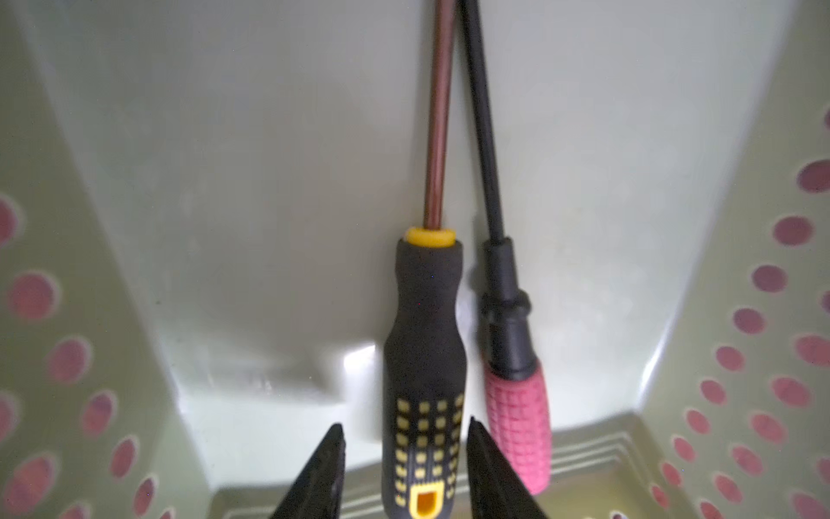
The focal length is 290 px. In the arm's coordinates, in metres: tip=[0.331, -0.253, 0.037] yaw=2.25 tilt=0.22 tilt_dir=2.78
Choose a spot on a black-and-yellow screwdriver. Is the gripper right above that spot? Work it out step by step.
Black-and-yellow screwdriver: pixel (422, 359)
Where the gripper would land: (410, 428)
Error right in the picture: about 0.003 m
Error up in the picture: about 0.027 m
Picture right, in the arm's axes = (cos(yaw), sin(yaw)) = (cos(2.25), sin(2.25)) = (-0.628, 0.778)
Picture up, in the arm's axes = (-sin(yaw), cos(yaw)) = (-0.778, -0.628)
Move = error right * picture right + error up * picture up = 0.003 * (-0.628, 0.778) + 0.027 * (-0.778, -0.628) = (-0.023, -0.015) m
Goal = tip + move = (0.331, -0.253) + (-0.023, -0.015) = (0.308, -0.268) m
Distance to move = sqrt((-0.023)^2 + (-0.015)^2) = 0.027 m
Lined up (within 0.02 m)? 0.027 >= 0.02, so no
